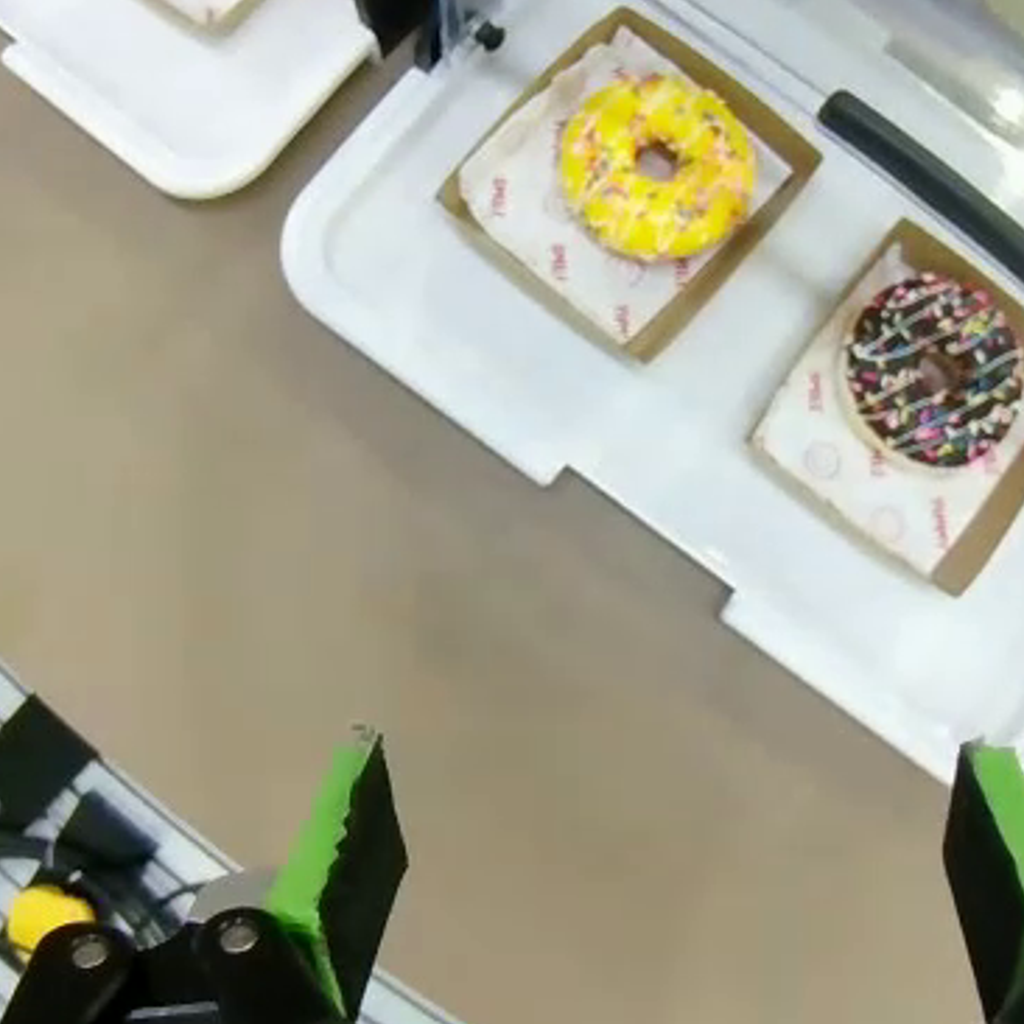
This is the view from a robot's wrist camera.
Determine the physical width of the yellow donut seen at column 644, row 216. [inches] About 3.7 in
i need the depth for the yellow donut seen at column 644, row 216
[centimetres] About 46.1 cm
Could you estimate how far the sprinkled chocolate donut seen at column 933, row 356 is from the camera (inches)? About 18.7 in
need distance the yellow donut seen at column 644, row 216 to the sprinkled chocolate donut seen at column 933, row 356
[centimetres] About 15.4 cm
